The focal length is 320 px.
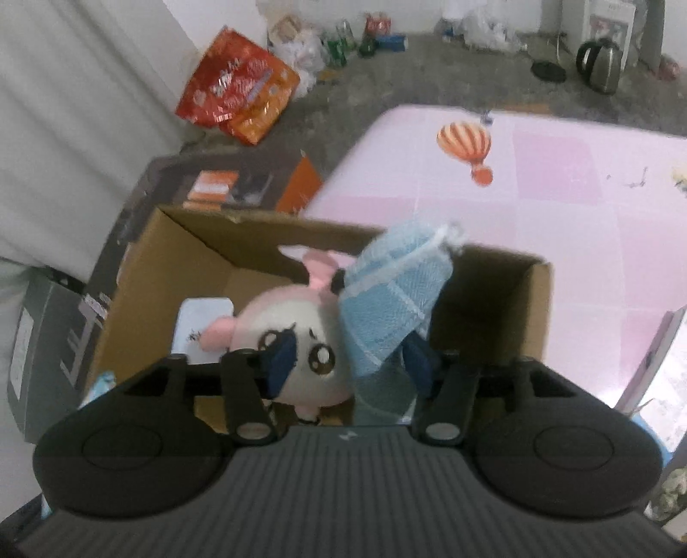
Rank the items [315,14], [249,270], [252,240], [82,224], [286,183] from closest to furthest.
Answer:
[252,240] < [249,270] < [286,183] < [82,224] < [315,14]

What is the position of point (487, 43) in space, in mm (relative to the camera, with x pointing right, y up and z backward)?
(576, 934, -1013)

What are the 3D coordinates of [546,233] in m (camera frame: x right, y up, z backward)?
(0.181, 0.031, -0.255)

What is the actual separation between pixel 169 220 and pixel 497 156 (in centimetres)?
32.8

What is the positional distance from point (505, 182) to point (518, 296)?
183 mm

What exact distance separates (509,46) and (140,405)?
151.9cm

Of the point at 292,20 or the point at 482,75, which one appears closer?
the point at 482,75

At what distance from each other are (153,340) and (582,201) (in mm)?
421

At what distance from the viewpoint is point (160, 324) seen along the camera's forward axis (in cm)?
24.1

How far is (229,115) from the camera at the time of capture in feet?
3.510

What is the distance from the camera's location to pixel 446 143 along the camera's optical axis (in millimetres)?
332

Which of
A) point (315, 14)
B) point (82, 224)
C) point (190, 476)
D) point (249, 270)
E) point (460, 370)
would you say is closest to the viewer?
point (190, 476)

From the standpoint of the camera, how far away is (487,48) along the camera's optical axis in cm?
103.3

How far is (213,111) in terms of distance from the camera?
40.87 inches

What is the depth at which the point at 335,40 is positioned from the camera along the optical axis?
3.923ft

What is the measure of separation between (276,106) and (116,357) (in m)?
1.183

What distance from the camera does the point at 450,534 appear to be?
33 mm

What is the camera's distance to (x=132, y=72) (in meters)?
0.919

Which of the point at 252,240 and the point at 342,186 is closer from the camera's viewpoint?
the point at 252,240

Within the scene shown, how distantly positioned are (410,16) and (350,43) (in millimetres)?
321

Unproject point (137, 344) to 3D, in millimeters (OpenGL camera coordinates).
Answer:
(-176, -65, -220)

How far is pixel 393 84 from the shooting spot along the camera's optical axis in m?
1.085

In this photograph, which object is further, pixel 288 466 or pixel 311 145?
pixel 311 145
